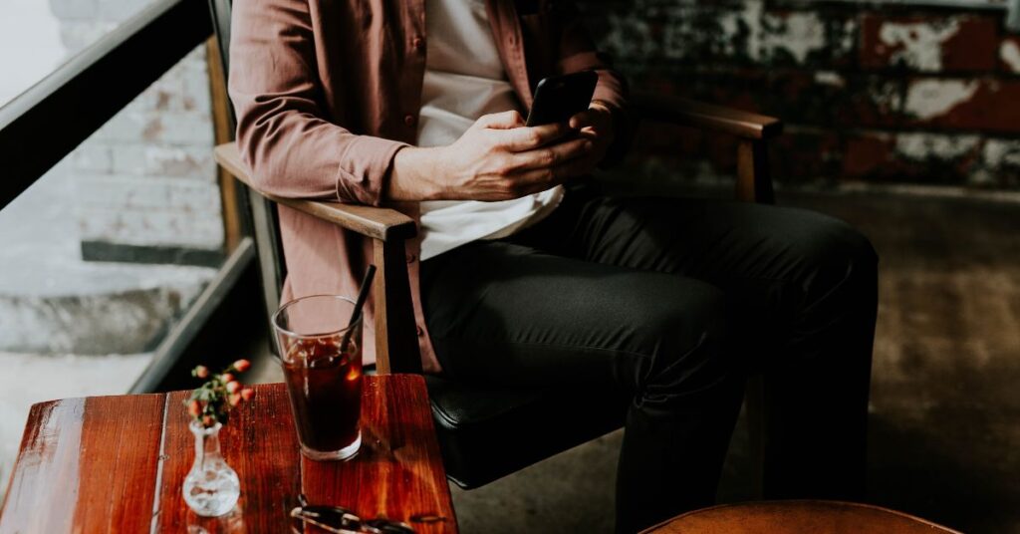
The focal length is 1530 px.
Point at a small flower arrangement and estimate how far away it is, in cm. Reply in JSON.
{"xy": [217, 394], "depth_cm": 135.2}
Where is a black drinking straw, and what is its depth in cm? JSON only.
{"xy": [358, 306], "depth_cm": 139.9}
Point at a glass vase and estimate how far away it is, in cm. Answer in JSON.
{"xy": [210, 475], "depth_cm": 134.2}
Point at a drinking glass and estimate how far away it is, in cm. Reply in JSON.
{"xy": [322, 373], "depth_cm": 138.9}
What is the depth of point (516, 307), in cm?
171.0
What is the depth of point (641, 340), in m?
1.658
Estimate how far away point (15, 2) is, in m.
1.848
